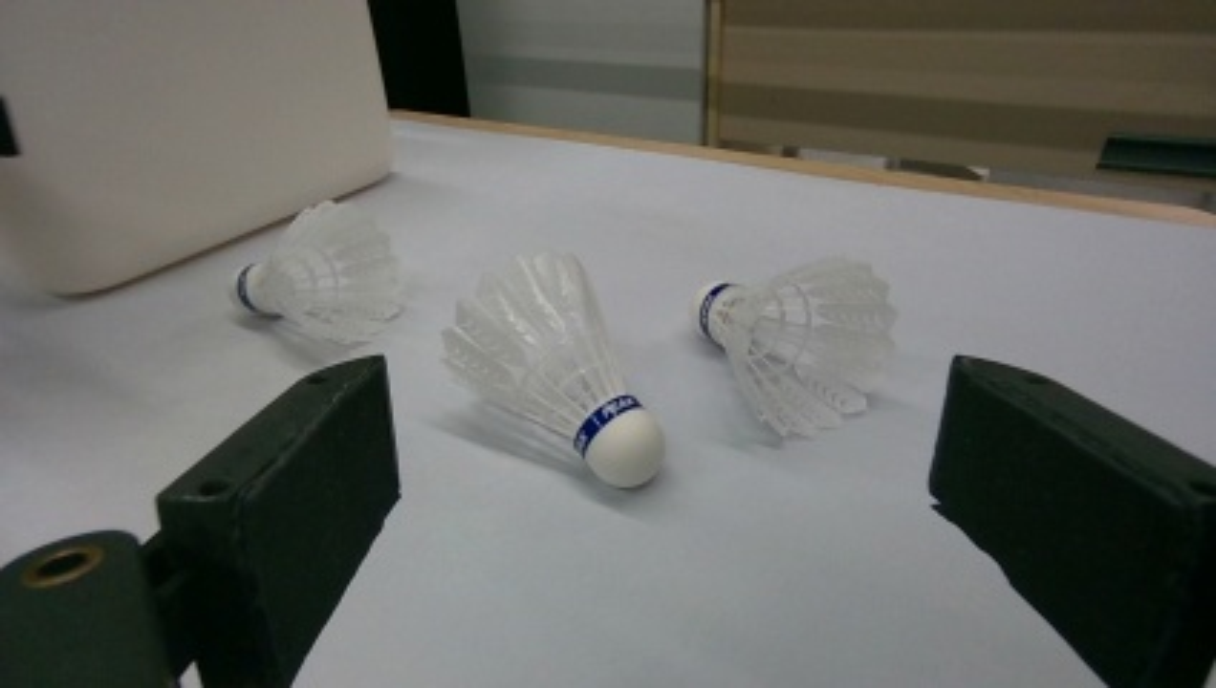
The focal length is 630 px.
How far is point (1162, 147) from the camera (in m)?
1.119
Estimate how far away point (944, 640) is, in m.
0.152
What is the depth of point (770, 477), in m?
0.201
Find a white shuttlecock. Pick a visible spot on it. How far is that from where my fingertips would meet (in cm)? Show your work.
Where the fingertips would meet: pixel (656, 379), depth: about 11.2 cm
White shuttlecock: pixel (526, 339), depth: about 20.6 cm
Ahead = object depth - fingertip depth = 20.6 - 11.2 = 9.4 cm
Right of the fingertips: about -3.5 cm
Down from the fingertips: about -0.8 cm
Straight-line distance = sqrt(ahead^2 + right^2 + down^2) = sqrt(9.4^2 + (-3.5)^2 + (-0.8)^2) = 10.1 cm
